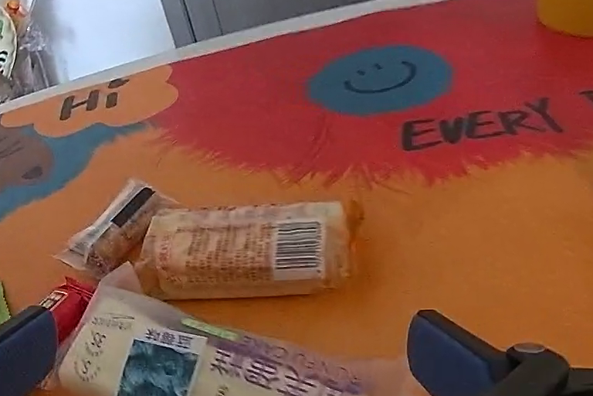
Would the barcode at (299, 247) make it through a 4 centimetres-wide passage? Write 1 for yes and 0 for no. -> 1
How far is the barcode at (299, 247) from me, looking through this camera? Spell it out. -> twenty-two centimetres
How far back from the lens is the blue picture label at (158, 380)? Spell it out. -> eighteen centimetres
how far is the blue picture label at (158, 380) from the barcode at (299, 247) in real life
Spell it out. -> eight centimetres
